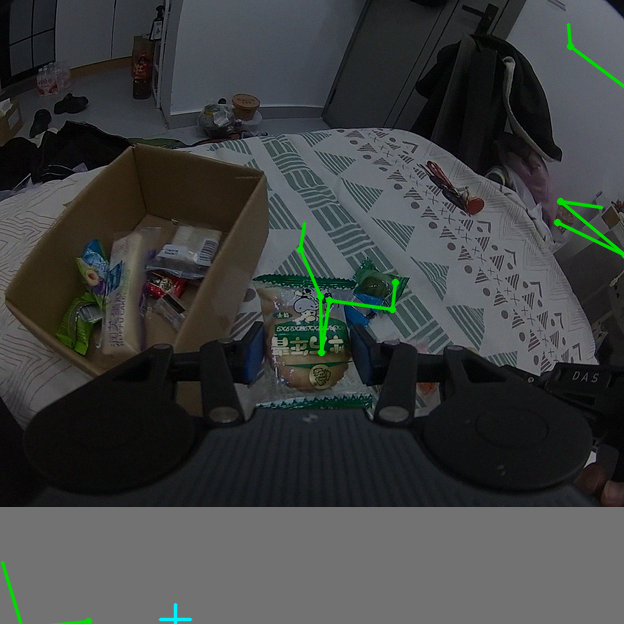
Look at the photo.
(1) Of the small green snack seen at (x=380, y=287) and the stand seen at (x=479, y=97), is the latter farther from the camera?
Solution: yes
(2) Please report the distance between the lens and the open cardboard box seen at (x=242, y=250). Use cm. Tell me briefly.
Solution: Its depth is about 21.8 cm.
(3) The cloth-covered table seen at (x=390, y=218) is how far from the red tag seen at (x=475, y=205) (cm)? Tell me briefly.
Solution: Looks like 23.0 cm.
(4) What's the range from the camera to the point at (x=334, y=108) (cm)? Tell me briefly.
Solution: 155.3 cm.
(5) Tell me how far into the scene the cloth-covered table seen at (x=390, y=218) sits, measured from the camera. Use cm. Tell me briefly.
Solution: I'd estimate 42.5 cm.
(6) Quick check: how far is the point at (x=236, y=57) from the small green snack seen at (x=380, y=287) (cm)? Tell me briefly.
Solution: Best guess: 129.0 cm.
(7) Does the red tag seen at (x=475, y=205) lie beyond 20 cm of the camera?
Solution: yes
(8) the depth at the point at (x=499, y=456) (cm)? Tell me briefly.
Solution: About 3.9 cm from the camera.
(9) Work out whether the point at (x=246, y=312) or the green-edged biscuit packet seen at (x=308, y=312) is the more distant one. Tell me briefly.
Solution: I'd go with the point at (x=246, y=312).
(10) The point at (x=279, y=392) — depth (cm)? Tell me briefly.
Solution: Around 12.2 cm.
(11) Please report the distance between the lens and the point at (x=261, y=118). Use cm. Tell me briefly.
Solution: I'd say 128.2 cm.
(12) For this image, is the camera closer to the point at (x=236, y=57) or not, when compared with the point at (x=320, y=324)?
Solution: no
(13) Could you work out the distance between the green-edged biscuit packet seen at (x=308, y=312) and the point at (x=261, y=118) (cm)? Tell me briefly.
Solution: About 136.4 cm.
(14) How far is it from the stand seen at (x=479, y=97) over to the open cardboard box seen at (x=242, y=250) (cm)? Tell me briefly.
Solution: Best guess: 69.4 cm.
